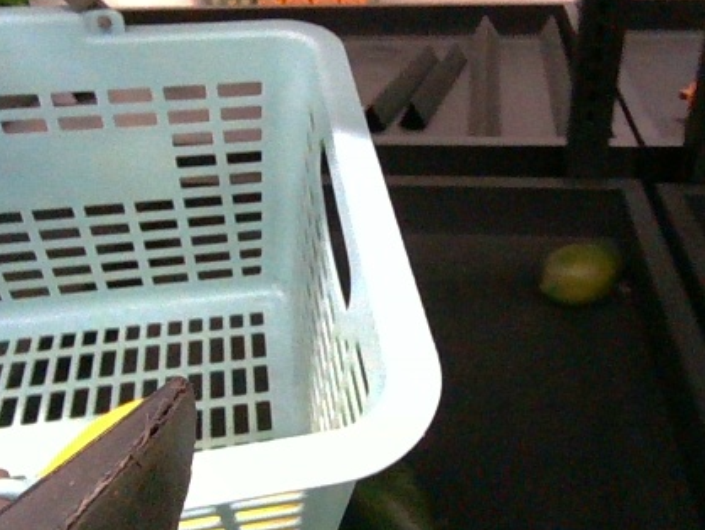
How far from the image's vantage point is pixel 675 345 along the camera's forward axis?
593mm

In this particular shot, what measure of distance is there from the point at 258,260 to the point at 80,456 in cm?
39.2

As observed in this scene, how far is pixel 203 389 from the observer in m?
0.436

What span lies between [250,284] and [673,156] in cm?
59.6

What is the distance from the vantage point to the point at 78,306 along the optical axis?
478 mm

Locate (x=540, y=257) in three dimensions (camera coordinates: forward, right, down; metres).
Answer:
(0.800, 0.229, -0.009)

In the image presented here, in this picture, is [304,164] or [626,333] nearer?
[304,164]

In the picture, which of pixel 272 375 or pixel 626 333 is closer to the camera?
pixel 272 375

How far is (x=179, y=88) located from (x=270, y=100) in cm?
5.2

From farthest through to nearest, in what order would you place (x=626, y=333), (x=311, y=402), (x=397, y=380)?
(x=626, y=333) → (x=311, y=402) → (x=397, y=380)

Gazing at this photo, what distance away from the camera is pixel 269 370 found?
0.442m

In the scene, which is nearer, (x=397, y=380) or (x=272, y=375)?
(x=397, y=380)

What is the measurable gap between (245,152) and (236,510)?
0.251 metres

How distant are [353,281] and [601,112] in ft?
2.049

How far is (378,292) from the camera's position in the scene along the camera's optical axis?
23.7 cm

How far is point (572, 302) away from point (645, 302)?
0.075 metres

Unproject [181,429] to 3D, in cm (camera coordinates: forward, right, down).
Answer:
(9.6, -2.4, 2.3)

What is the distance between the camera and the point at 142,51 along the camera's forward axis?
37.7 cm

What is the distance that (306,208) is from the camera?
402 millimetres

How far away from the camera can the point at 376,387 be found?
0.697ft

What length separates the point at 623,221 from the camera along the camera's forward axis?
2.589 feet

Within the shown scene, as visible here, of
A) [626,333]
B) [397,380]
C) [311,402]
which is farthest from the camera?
[626,333]

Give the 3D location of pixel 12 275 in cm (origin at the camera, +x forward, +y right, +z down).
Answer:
(47.3, -22.8, 0.7)
